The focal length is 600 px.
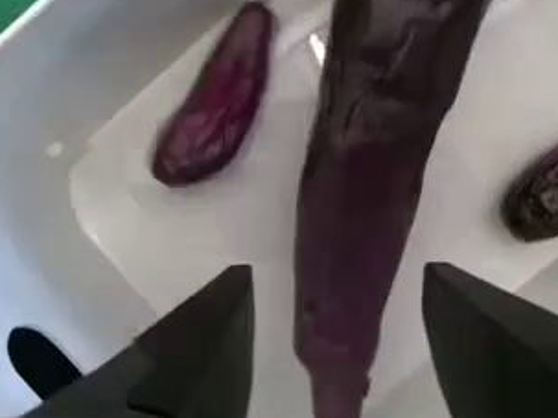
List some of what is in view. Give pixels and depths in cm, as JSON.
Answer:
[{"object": "long purple eggplant", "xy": [395, 131], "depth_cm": 14.7}]

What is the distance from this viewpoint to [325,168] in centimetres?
15.2

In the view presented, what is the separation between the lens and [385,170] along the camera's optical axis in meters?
0.150

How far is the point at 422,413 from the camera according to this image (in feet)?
0.603

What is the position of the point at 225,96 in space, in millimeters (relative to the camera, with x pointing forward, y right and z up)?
(173, -15, 33)

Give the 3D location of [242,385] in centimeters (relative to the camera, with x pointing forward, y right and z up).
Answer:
(9.4, -0.6, -2.8)

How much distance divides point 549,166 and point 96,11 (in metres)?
0.128

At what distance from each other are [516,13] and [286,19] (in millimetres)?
70

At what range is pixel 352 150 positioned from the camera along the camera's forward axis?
14.9cm

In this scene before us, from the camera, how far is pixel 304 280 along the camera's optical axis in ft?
0.523

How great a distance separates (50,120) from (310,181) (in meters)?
0.074

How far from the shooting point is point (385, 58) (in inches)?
5.65

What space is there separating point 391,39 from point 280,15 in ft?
0.165

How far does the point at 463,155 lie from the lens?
18.5 centimetres

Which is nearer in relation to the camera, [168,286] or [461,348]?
[461,348]

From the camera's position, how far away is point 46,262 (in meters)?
0.182

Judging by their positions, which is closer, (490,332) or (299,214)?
(490,332)
